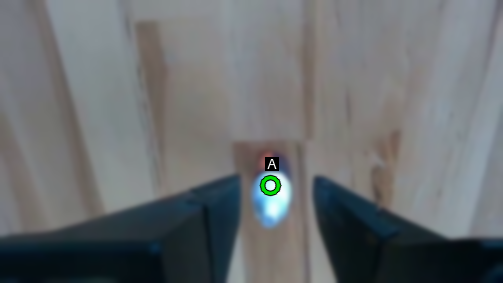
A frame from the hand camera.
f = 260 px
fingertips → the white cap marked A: 0.5 centimeters
